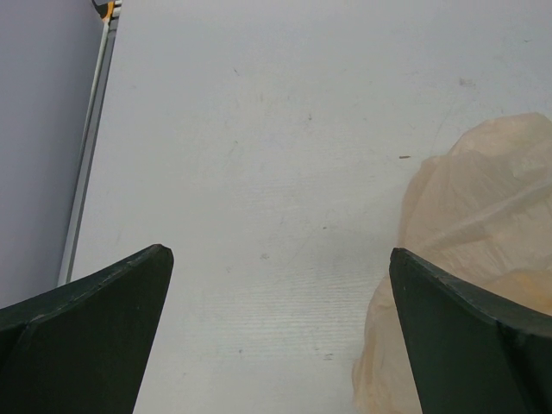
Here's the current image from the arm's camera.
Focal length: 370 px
Tell me which of the bag located at column 531, row 216 and the metal rail located at column 87, row 164 is more distant from the lens.
The metal rail.
What's the distance to the surface at column 404, row 115 from the camera position?
0.44 m.
Farther one, the surface at column 268, row 50 or the surface at column 409, row 189?
The surface at column 268, row 50.
Along the viewing direction, how far away is the surface at column 181, row 256?
0.42 m.
For my depth test, please say which of the surface at column 546, row 109 and the surface at column 99, row 380 is the farther object.
The surface at column 546, row 109.
How far do you reckon the bag located at column 531, row 216 is from the metal rail located at column 87, row 164?
0.53 m.
Estimate the distance that separates the surface at column 268, row 50 and the surface at column 409, row 189.
0.28 m.
What is the distance between the camera and the surface at column 53, row 66?
0.53 m.
